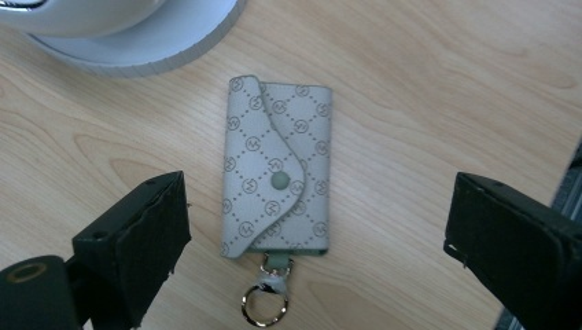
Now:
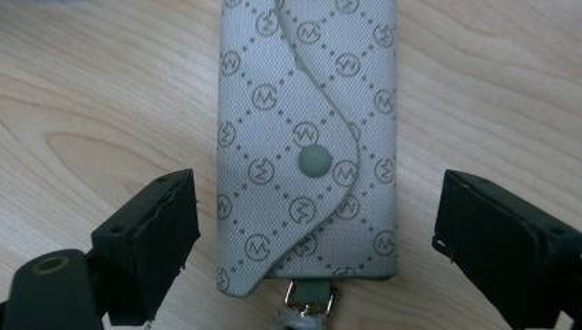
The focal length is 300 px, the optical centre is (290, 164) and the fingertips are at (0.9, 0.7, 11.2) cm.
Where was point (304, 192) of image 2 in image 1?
[273, 198]
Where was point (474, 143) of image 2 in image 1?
[379, 173]
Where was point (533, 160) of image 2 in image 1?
[415, 184]
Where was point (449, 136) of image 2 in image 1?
[364, 168]
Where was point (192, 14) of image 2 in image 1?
[209, 88]
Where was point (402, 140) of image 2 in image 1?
[335, 170]
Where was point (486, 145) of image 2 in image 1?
[387, 174]
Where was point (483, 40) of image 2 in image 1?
[386, 111]
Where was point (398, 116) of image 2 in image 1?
[333, 155]
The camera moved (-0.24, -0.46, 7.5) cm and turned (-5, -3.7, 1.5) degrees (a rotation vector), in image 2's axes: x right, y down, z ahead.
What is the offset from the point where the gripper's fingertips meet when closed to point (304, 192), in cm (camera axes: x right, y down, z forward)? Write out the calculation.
Match in image 1: (273, 198)
Lens distortion: small
With the camera's turn undone = (273, 198) rotated by (5, 3.7, -1.5) degrees = (293, 172)
Disparity in y = 172 - 192 = -20 px
Pixels from centre = 172 - 164 = 8 px
Depth = (focal length · move down - pixels from centre · move ahead) / disparity = (300 · (-0.46) - 8 · 7.5) / (-20) = (-138 - 60) / (-20) = -198 / (-20) = 9.9 cm
Right of the camera = (x - centre x) · depth / focal length = (304 - 290) · 9.9 / 300 = 0.5 cm
Down from the camera = (y - centre y) · depth / focal length = (192 - 164) · 9.9 / 300 = 0.9 cm
From the fingertips = (right, down, depth) - fingertips = (0.5, 0.9, 9.9) - (0.9, 0.7, 11.2) = (-0.4, 0.2, -1.3) cm
Would the fingertips close on that exact spot? yes
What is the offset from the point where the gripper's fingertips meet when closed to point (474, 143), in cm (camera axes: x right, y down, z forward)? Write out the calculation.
Match in image 1: (379, 173)
Lens distortion: small
With the camera's turn undone = (379, 173) rotated by (5, 3.7, -1.5) degrees = (401, 144)
Disparity in x = 401 - 474 = -73 px
Pixels from centre = 401 - 290 = 111 px
Depth = (focal length · move right - pixels from centre · move ahead) / disparity = (300 · (-0.24) - 111 · 7.5) / (-73) = (-72 - 832.5) / (-73) = -904.5 / (-73) = 12.4 cm
Right of the camera = (x - centre x) · depth / focal length = (474 - 290) · 12.4 / 300 = 7.6 cm
Down from the camera = (y - centre y) · depth / focal length = (143 - 164) · 12.4 / 300 = -0.9 cm
From the fingertips = (right, down, depth) - fingertips = (7.6, -0.9, 12.4) - (0.9, 0.7, 11.2) = (6.7, -1.6, 1.2) cm
Would the fingertips close on that exact spot? no
